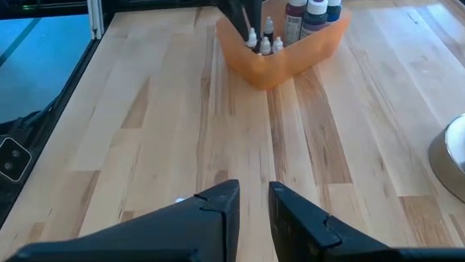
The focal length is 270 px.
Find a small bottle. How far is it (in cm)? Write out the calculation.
Position in the image: (314, 22)
Edge pixels: (304, 16), (325, 20)
Span in the image = sqrt((325 - 304)^2 + (20 - 16)^2) = 21 px
Actual span: about 3.1 cm
Distance = focal length * actual span / span in the image = 270 * 3.1 / 21 = 39.9 cm
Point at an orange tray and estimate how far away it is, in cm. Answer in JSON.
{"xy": [268, 70], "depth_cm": 38.2}
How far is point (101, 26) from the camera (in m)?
0.544
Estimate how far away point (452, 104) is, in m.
0.373
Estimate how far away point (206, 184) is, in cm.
32.3
